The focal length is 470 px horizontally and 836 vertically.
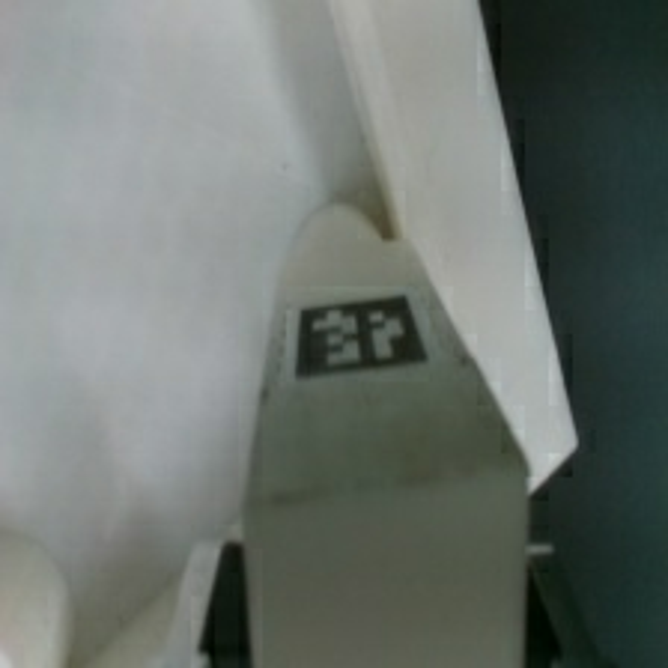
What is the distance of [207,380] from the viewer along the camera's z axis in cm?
14.4

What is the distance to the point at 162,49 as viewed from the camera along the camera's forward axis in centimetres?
12.6

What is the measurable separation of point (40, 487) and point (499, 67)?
0.509 ft

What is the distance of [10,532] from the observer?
14.3cm

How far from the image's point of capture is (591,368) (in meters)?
0.158

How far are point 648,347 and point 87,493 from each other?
0.184m

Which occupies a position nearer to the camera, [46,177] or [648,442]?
[46,177]

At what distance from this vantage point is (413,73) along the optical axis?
109 mm

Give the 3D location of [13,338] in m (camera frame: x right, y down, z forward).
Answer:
(-0.094, 0.002, 0.136)

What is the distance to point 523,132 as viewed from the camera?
14.2 centimetres

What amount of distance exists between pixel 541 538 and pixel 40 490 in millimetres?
166

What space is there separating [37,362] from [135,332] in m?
0.028

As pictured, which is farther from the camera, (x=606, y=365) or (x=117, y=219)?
(x=606, y=365)

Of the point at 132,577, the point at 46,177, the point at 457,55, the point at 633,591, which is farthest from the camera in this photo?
the point at 633,591

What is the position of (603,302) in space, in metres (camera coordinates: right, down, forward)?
(0.086, -0.005, 0.155)

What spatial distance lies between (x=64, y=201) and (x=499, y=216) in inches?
4.59

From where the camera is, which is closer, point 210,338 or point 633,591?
point 210,338

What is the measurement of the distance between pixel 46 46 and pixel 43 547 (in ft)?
0.278

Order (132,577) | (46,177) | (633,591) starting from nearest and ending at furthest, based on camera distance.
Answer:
(46,177)
(132,577)
(633,591)

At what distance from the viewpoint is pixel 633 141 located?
0.146 m

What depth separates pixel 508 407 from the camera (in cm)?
12.6

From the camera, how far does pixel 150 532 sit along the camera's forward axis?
15.1cm

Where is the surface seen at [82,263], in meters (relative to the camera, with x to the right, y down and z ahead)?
(-0.073, -0.010, 0.134)
